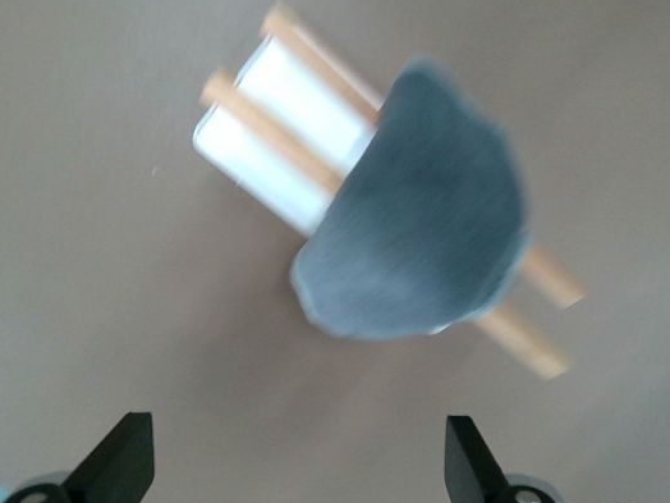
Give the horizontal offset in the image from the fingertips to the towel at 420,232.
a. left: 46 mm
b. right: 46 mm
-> b
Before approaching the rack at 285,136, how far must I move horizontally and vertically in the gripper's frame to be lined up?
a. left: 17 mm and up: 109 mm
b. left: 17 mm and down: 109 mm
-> a
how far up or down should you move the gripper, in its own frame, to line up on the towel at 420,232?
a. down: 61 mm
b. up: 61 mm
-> b
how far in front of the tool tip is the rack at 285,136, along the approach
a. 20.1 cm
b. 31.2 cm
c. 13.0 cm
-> c
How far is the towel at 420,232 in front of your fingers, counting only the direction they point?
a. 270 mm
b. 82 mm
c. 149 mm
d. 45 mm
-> d
